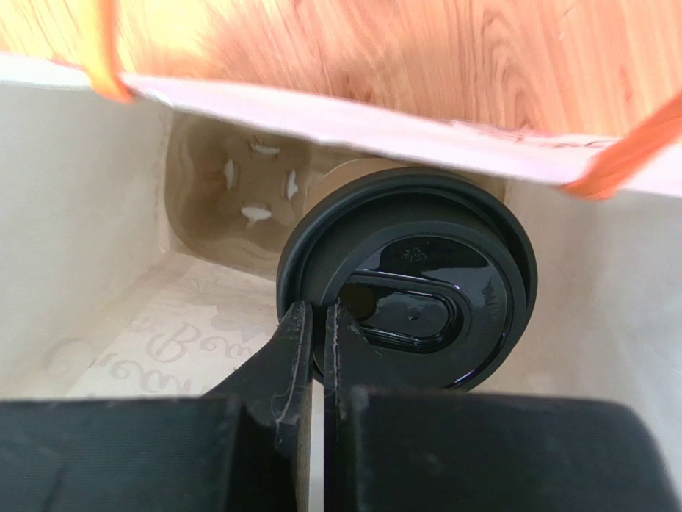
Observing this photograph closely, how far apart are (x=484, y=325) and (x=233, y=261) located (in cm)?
24.6

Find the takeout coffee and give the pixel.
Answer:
(352,172)

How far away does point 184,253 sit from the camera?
366 mm

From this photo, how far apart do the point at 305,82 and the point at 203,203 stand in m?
0.118

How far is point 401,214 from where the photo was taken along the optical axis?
0.141 meters

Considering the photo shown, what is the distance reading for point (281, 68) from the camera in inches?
12.84

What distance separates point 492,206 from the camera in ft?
0.494

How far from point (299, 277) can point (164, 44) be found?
0.846 ft

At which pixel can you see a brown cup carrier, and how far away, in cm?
[224,203], 36.3 cm

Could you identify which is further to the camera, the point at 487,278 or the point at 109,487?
the point at 487,278

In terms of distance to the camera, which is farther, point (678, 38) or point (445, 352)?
point (678, 38)

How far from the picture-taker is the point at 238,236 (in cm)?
36.5

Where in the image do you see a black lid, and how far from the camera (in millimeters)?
(427, 283), 148 millimeters

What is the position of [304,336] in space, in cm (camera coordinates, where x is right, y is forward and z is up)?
(-0.8, 10.8, -1.8)

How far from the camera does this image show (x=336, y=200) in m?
0.144

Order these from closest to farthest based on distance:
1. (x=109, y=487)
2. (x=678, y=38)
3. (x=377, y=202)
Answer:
1. (x=109, y=487)
2. (x=377, y=202)
3. (x=678, y=38)

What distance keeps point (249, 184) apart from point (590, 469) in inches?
13.63

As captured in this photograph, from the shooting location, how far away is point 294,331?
11.0cm

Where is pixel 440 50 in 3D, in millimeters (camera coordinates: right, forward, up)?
(66, 321, 138)

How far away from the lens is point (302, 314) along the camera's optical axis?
12.5 cm
